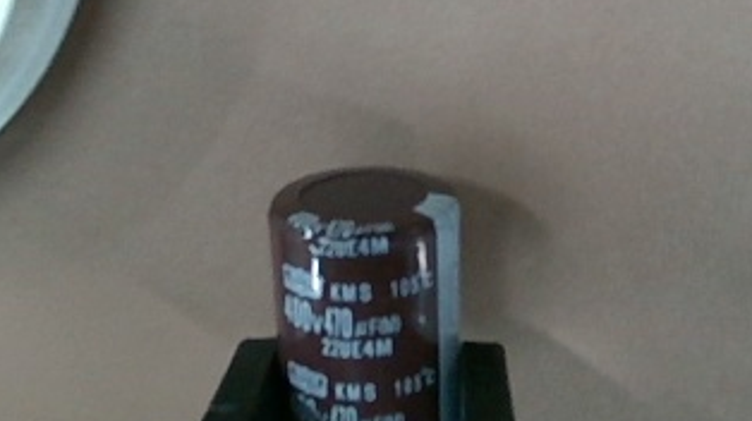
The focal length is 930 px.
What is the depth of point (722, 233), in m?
0.165
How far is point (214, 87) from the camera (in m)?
0.176
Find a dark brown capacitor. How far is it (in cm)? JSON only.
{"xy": [365, 331], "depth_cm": 13.7}
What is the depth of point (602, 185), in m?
0.167
